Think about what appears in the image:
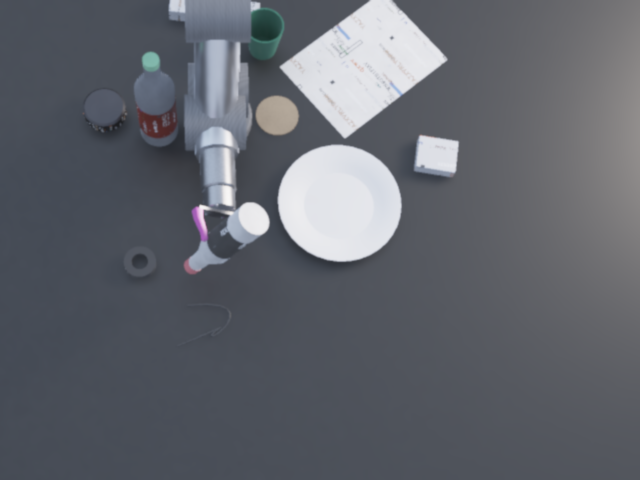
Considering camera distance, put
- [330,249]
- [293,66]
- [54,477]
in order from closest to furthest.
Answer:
1. [54,477]
2. [330,249]
3. [293,66]

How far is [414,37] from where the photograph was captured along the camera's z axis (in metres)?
2.297

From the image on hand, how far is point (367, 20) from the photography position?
2.300m

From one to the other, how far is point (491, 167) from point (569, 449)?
595 millimetres

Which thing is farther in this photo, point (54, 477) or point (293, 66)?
point (293, 66)

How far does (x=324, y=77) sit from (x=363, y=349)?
1.939ft

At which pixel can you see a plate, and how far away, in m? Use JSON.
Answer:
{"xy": [339, 203], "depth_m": 2.155}

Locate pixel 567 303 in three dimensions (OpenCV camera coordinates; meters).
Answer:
(0.499, 0.128, 2.137)

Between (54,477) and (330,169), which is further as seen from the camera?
(330,169)

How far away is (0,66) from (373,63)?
2.554 feet

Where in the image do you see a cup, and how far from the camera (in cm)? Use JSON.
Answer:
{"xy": [265, 33], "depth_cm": 224.9}

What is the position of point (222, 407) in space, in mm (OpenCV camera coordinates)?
(-185, 317, 2007)

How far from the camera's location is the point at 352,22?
7.528 feet

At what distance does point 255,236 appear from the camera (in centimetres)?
183.1

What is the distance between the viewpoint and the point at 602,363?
210.4cm

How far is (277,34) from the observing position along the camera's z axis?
2.217 m

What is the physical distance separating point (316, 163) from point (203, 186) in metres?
0.310

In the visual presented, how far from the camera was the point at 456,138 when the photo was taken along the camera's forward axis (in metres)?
2.230

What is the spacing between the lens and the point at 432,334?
2091mm
